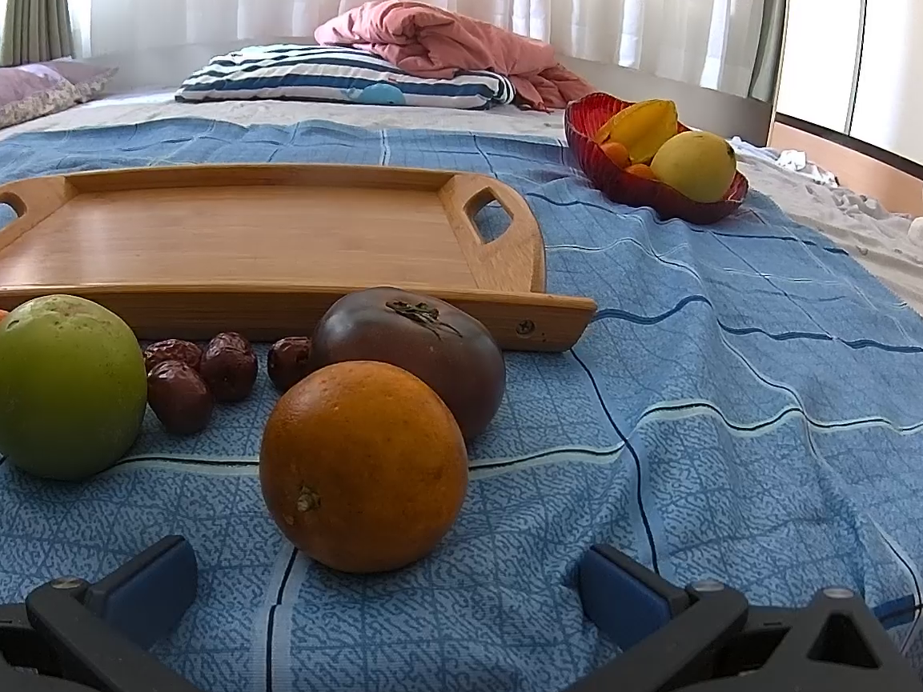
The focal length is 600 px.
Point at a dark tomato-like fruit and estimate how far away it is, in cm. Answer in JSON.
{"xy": [415, 353], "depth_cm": 17.6}
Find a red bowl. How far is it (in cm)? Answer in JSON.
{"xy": [656, 169], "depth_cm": 51.8}
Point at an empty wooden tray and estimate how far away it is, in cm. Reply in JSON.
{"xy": [247, 233], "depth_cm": 34.7}
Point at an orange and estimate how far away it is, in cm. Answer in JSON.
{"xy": [363, 469], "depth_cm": 13.0}
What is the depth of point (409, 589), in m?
0.138
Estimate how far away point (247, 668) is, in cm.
12.0
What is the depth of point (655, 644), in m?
0.068
